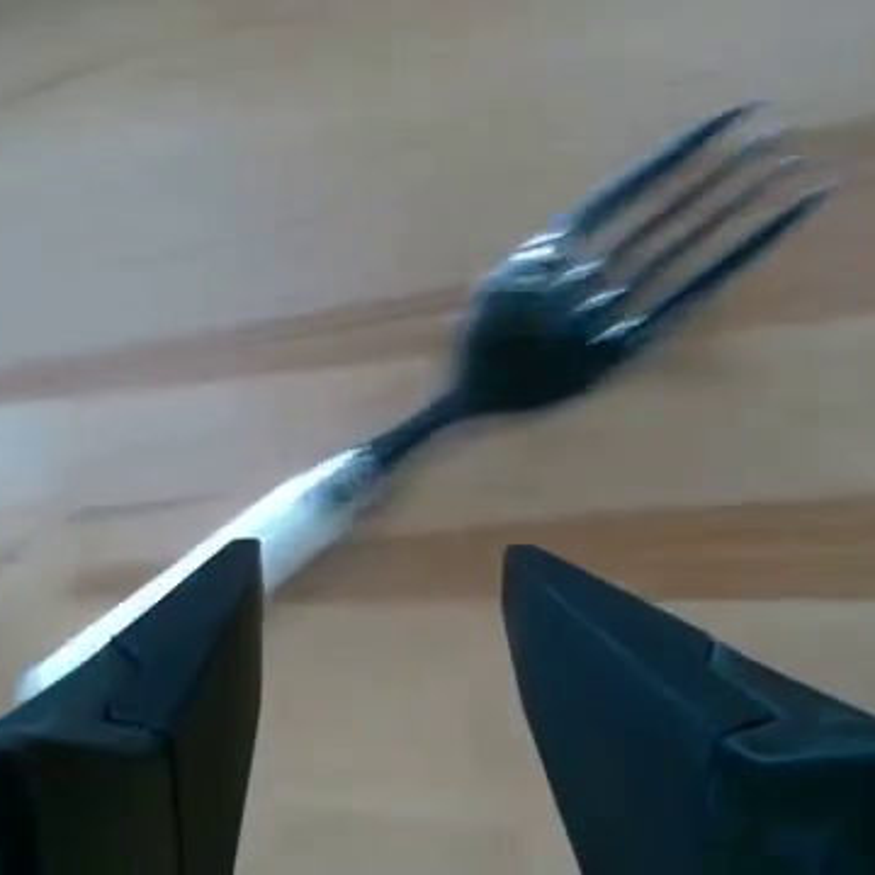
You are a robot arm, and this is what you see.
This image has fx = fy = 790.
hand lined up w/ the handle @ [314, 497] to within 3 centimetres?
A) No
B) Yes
B) Yes
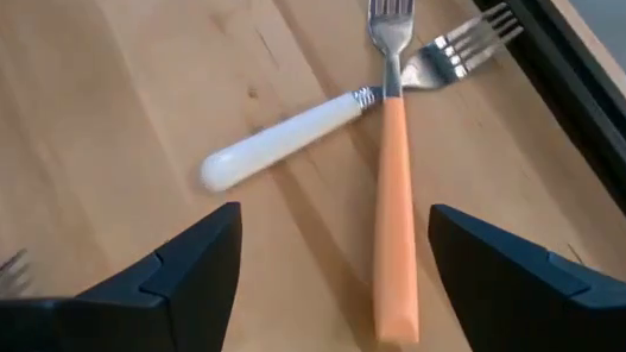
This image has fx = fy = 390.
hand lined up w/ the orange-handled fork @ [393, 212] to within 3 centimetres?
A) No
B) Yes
A) No
